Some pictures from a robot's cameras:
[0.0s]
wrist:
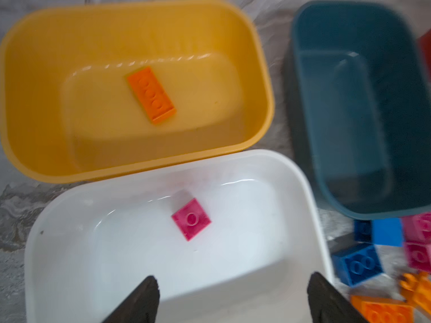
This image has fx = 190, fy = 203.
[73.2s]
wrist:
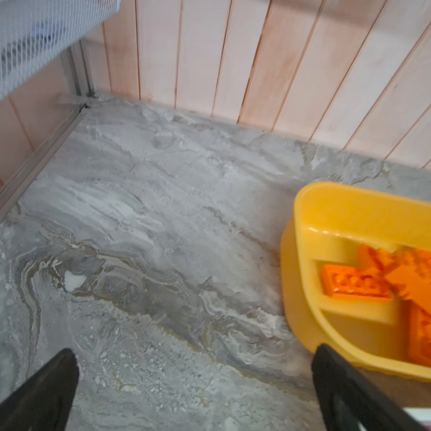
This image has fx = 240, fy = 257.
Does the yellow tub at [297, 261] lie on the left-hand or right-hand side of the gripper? Right
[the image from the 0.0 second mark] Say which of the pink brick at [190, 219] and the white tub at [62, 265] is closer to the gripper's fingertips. The pink brick
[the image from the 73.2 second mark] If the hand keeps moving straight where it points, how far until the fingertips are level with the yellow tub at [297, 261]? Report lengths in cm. 10.4cm
